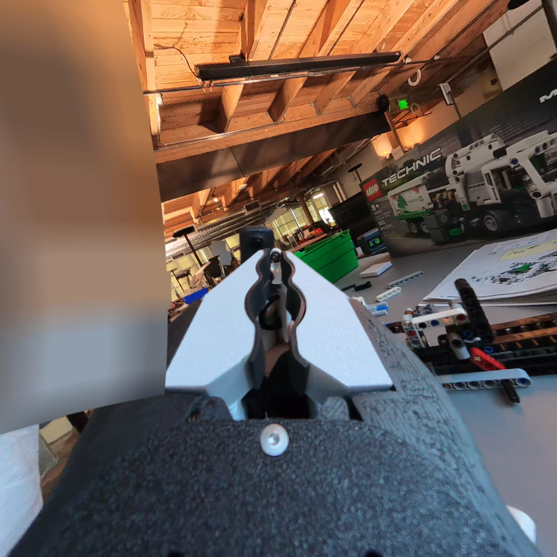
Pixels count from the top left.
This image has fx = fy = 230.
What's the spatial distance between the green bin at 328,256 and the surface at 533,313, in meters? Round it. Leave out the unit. 0.41
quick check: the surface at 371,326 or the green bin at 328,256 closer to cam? surface at 371,326
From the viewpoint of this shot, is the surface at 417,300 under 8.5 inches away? no
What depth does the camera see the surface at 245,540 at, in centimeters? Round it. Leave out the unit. 4
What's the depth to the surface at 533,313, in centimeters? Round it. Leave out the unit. 19
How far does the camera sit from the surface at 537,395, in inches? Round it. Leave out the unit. 5
